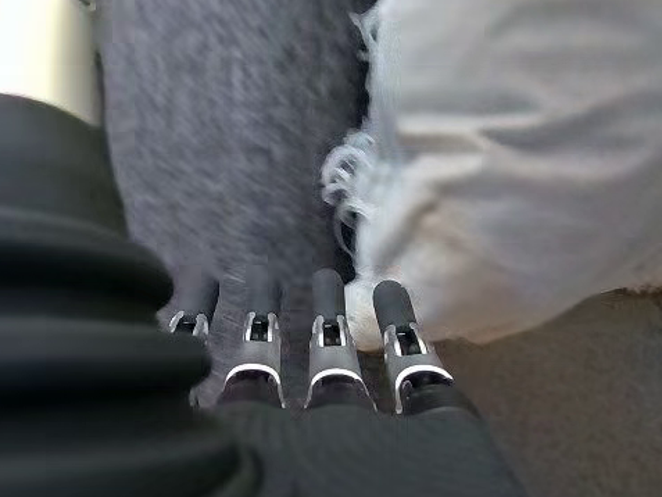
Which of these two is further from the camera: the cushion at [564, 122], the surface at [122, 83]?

the surface at [122, 83]

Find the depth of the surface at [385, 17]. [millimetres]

191 mm

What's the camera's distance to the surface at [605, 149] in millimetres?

181 mm

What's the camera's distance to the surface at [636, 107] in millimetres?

174 mm

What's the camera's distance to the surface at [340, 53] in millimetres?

210 mm

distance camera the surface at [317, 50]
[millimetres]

206 mm

